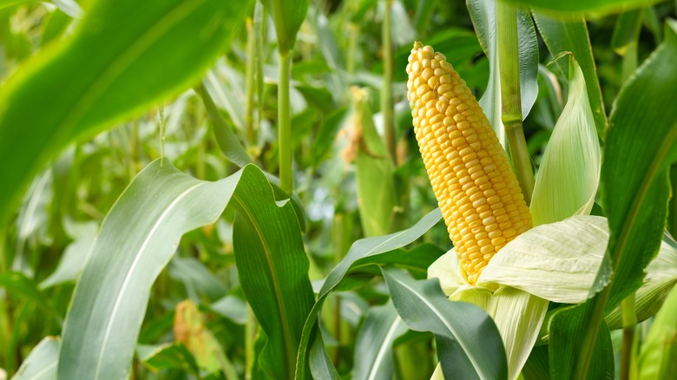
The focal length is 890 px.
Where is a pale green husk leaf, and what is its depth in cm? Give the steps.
Position in the image: (568, 160)
Endpoints: (558, 220), (577, 64)
Size in the image = √((577 - 558)² + (220 - 64)²) = 157 px
Physical size ≈ 11.3 cm
Depth = focal length · physical size / size in the image = 890 · 11.3 / 157 = 64.1 cm
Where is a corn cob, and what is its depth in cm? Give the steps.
Position in the image: (463, 161)
Endpoints: (417, 42), (496, 252)
Size in the image = √((496 - 417)² + (252 - 42)²) = 224 px
Physical size ≈ 15.7 cm
Depth = focal length · physical size / size in the image = 890 · 15.7 / 224 = 62.4 cm
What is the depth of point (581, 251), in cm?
57.9
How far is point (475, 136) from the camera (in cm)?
61.3
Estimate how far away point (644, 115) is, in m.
0.510
